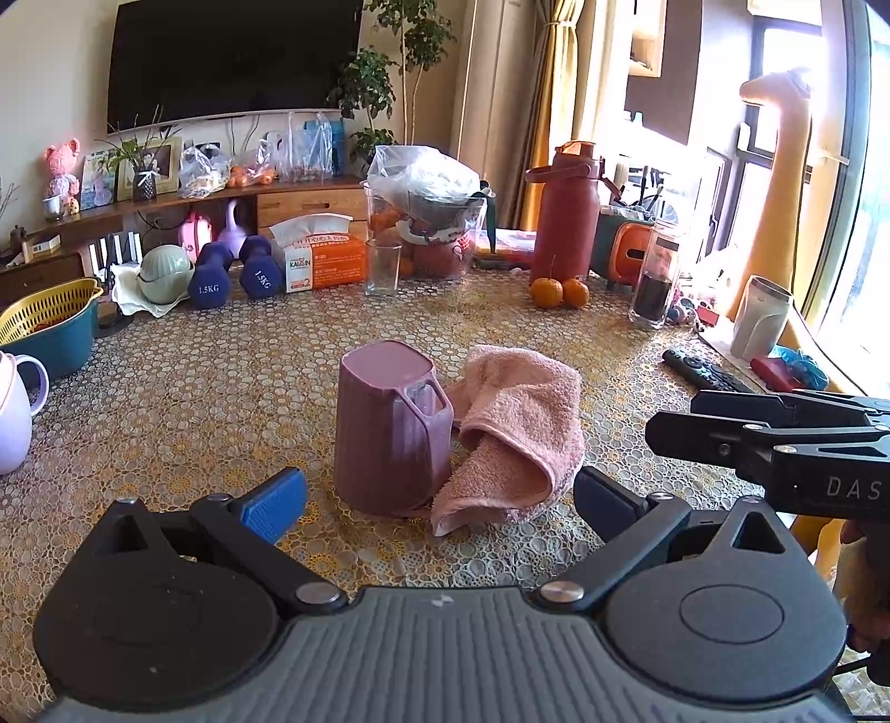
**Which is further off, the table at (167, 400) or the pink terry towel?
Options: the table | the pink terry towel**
the table

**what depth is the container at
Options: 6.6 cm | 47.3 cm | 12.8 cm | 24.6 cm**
24.6 cm

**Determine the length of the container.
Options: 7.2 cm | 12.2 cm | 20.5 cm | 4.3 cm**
12.2 cm

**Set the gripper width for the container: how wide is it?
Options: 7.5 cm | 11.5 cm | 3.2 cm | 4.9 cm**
7.5 cm

